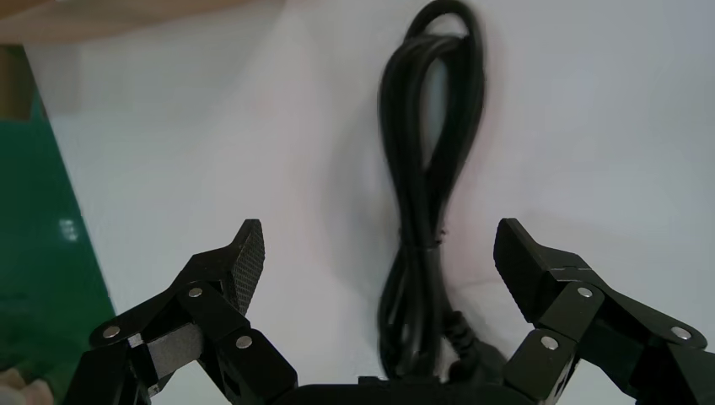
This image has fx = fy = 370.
**Question:** what depth is the spot at <438, 107> at
Use cm. A rough figure will do.
**Answer:** 18

**Question:** Can you measure the spot at <430, 292> to the spot at <344, 236>? Use cm. A rough figure will do.
**Answer:** 6

**Question:** How far into the scene is the spot at <431, 335>, counting from the camera? Use cm. A rough figure will do.
**Answer:** 20

**Question:** Who's farther from the camera here, the spot at <344, 236> or the spot at <430, 292>?
**Answer:** spot at <344, 236>

**Question:** Please give distance of the spot at <431, 335> from the spot at <357, 70>. Use cm. A rough figure will do.
**Answer:** 15

**Question:** Depth estimate for the spot at <334, 51>, please. Use cm. A rough figure will do.
**Answer:** 20

**Question:** Give me the range from the camera to the spot at <357, 70>. Use cm. A rough figure will do.
**Answer:** 20

